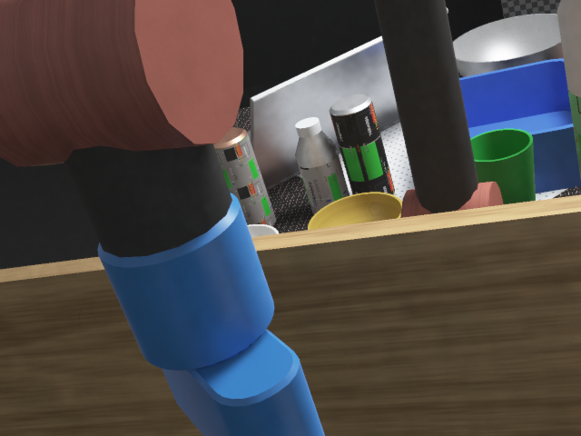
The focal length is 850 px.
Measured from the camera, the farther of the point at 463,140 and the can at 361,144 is the can at 361,144.
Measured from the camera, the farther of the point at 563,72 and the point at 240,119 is the point at 240,119.
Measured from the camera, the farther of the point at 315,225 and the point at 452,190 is the point at 315,225.
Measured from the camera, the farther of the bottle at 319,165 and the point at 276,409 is the bottle at 319,165.
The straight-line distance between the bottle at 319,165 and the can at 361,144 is six centimetres.
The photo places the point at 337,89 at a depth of one hundred twelve centimetres.
